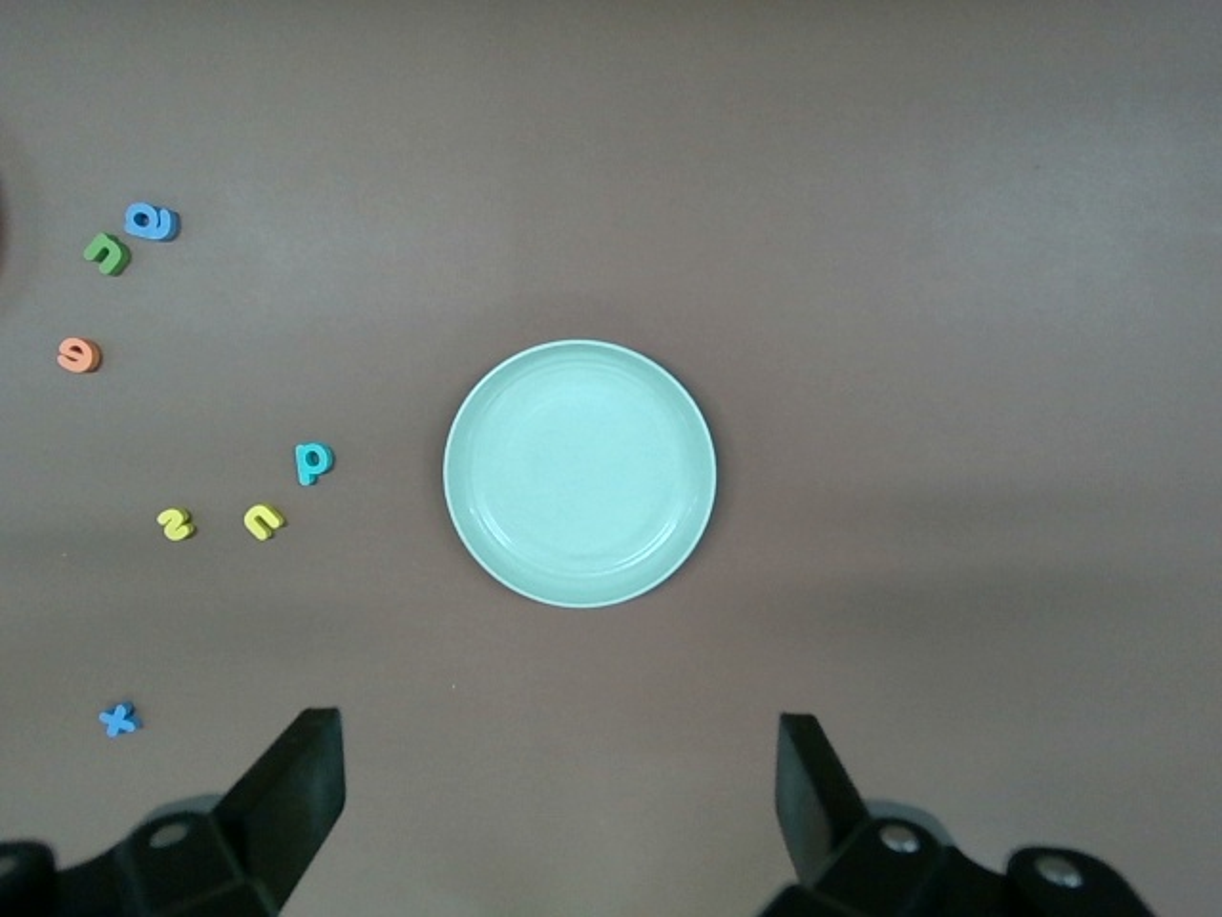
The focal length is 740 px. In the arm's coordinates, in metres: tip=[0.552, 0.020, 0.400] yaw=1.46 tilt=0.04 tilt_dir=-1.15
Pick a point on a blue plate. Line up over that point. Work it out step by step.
Blue plate: at (579, 449)
Where the gripper would land: (614, 469)
Offset right in the picture ≈ -0.026 m
Offset up in the picture ≈ 0.014 m
Picture right, in the arm's axes = (cos(yaw), sin(yaw)) = (cos(1.46), sin(1.46)) = (0.111, 0.994)
Picture up, in the arm's axes = (-sin(yaw), cos(yaw)) = (-0.994, 0.111)
Move = offset right × picture right + offset up × picture up = -0.026 × (0.111, 0.994) + 0.014 × (-0.994, 0.111) = (-0.017, -0.024) m
Target = tip + move = (0.552, 0.020) + (-0.017, -0.024) = (0.535, -0.004) m
Length of the move = √((-0.017)² + (-0.024)²) = 0.029 m
Lined up to begin with (within 0.02 m)? 0.029 ≥ 0.02, so no
